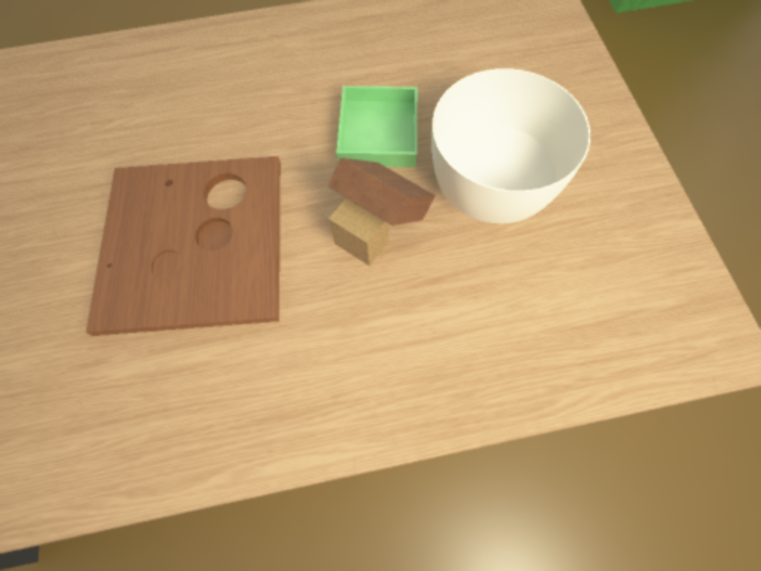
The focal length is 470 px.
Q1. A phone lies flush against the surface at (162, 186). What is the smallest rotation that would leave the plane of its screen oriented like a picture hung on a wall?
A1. 86 degrees

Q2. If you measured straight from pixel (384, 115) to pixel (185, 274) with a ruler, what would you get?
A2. 0.301 m

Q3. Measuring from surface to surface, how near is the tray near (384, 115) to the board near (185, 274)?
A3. 0.069 m

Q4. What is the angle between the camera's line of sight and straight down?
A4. 23 degrees

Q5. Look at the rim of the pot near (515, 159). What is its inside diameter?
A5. 0.156 m

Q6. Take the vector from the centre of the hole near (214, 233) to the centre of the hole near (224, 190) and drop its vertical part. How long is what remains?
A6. 0.055 m

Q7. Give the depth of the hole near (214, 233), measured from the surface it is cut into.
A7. 0.008 m

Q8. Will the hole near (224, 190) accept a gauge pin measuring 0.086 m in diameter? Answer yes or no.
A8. No

